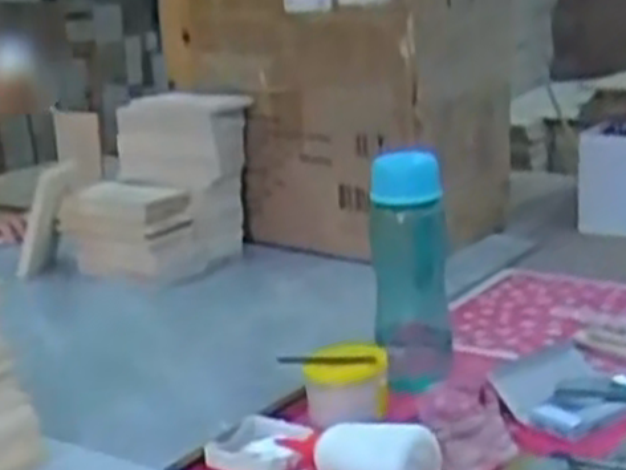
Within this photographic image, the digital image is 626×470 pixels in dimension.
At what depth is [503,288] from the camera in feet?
4.446

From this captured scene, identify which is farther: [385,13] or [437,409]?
[385,13]

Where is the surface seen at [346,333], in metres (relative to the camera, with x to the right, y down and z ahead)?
(0.043, 0.124, 1.329)

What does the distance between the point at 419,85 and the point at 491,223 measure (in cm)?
28.2

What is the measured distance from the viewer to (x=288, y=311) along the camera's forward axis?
1.304m

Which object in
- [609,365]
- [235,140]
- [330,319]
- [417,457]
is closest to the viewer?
[417,457]

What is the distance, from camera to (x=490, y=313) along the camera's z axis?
1.277 m

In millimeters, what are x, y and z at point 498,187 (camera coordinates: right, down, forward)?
(263, -67, 1500)

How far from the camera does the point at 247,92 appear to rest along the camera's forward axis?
144.0cm

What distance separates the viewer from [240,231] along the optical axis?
60.50 inches

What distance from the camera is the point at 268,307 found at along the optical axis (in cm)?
131.5

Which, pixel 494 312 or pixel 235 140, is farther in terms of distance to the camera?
pixel 235 140

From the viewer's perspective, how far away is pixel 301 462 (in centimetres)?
91.1

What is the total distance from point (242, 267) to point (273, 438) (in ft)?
1.711

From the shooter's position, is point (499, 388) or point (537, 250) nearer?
point (499, 388)

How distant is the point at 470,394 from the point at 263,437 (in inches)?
7.75

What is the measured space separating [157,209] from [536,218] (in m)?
0.583

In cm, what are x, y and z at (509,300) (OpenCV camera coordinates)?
(24.5, 8.2, 130.9)

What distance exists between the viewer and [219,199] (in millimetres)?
1490

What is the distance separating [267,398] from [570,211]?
812mm

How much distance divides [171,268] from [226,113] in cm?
22.3

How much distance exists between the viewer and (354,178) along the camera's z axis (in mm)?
1396

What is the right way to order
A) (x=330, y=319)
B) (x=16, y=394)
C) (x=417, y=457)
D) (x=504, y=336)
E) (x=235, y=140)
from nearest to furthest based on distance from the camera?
(x=417, y=457)
(x=16, y=394)
(x=504, y=336)
(x=330, y=319)
(x=235, y=140)
